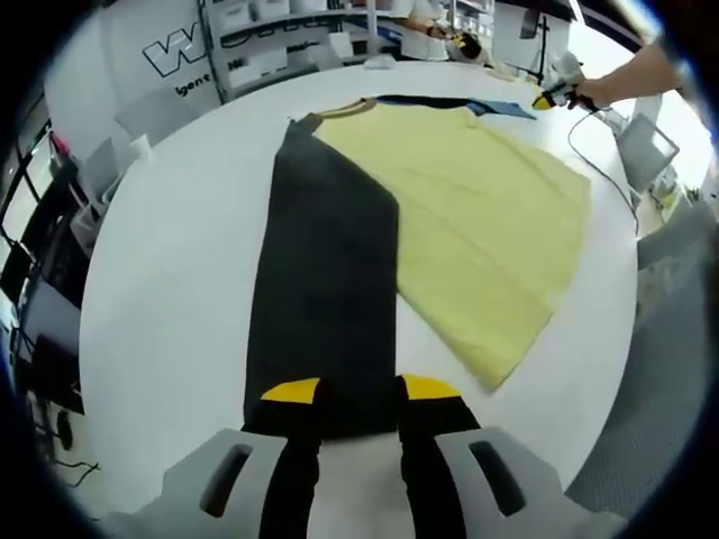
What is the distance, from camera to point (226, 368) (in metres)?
0.130

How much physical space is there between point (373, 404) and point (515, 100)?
2.809ft

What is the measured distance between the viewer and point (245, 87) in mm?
1312

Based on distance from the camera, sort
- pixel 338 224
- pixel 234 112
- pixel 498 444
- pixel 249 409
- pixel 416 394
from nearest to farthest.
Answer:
pixel 498 444
pixel 416 394
pixel 249 409
pixel 338 224
pixel 234 112

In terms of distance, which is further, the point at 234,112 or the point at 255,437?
the point at 234,112

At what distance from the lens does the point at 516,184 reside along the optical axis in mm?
220

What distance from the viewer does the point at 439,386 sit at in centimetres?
9.4

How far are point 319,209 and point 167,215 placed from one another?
0.235 m

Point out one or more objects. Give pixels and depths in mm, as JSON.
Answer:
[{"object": "black panel", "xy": [325, 303], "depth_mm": 152}, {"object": "round white table", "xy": [169, 292], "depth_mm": 167}, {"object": "garment", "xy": [448, 225], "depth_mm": 186}]

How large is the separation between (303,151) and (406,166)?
116 millimetres

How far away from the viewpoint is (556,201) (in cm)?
20.5

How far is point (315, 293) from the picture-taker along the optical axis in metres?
0.156

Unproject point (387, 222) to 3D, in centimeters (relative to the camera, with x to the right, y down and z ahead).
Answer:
(1.8, -3.7, 18.5)

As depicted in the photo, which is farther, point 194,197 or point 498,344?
point 194,197

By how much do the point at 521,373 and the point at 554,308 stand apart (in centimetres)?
6.2

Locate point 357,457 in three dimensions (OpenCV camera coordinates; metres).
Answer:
(-0.003, 0.102, 0.099)

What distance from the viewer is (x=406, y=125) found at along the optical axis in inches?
11.99

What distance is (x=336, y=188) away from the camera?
0.688 ft
